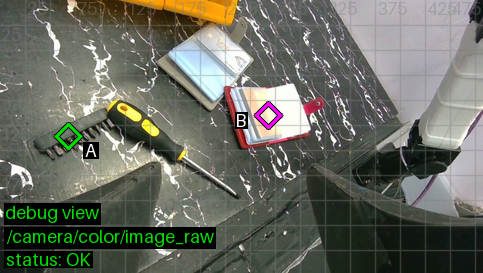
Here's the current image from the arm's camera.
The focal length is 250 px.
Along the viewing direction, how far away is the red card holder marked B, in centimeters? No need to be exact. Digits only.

41

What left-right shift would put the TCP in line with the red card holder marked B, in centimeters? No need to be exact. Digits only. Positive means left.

-5

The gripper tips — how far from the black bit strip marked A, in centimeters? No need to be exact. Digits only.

21

